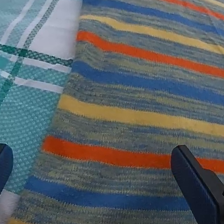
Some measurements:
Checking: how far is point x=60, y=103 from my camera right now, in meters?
I'd say 0.131 m.
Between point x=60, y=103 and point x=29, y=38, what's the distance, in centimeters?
Around 6.1 cm.
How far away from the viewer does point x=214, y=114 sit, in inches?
About 5.9 in from the camera.
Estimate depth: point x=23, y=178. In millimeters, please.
108 mm from the camera.
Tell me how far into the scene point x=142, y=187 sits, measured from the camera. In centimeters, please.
12.0 cm or so.
